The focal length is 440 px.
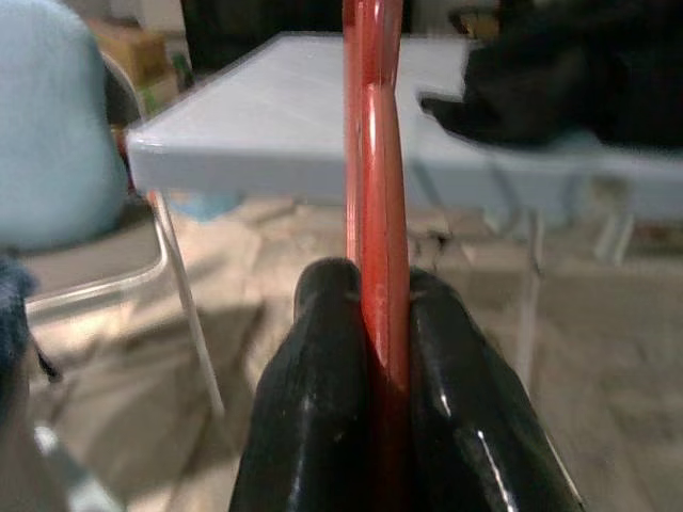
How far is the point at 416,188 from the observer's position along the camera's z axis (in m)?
0.319

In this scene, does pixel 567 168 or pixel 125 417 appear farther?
pixel 125 417

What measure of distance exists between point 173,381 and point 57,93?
0.668 meters

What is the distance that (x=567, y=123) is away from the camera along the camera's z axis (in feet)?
1.109

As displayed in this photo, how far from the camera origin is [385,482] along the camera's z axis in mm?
63

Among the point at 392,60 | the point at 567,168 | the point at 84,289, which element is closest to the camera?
the point at 392,60

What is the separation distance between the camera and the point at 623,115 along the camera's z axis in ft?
1.103

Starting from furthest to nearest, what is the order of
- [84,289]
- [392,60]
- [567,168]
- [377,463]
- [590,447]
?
[590,447] > [84,289] > [567,168] > [392,60] > [377,463]

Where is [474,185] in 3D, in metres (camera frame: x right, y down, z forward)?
(0.093, -0.053, 0.319)

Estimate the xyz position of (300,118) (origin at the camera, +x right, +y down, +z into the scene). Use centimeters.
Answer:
(-4.4, -13.0, 41.0)

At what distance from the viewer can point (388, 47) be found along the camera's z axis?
10.2 cm

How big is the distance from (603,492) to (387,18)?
1.058 m

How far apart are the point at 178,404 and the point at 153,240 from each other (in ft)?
1.307

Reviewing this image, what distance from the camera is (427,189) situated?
0.320 m

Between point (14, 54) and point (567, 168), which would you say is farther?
point (14, 54)

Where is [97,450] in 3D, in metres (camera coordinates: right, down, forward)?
(-0.520, 0.404, 0.904)

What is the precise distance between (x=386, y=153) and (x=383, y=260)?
2.6 centimetres

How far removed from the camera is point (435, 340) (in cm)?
6.3

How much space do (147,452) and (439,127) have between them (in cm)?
89.0

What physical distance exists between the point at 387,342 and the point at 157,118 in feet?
1.305

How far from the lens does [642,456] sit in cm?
94.2

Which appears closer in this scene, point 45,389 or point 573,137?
point 573,137

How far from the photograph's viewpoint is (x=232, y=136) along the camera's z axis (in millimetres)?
357
